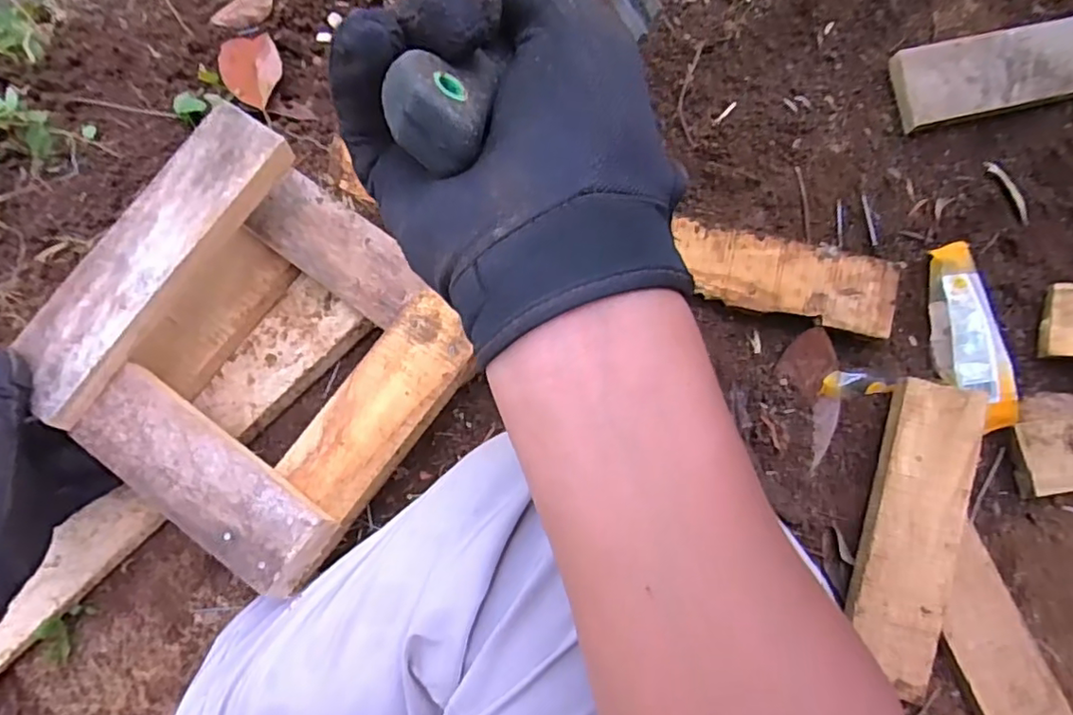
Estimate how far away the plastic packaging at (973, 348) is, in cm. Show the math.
Edges: (932, 249), (998, 430)
Real size: about 16.3 cm
Size in the image = sqrt((998 - 932)^2 + (430 - 249)^2) = 193 px
Focal length: about 610 px
Depth = focal length * real size / size in the image = 610 * 16.3 / 193 = 51.5 cm
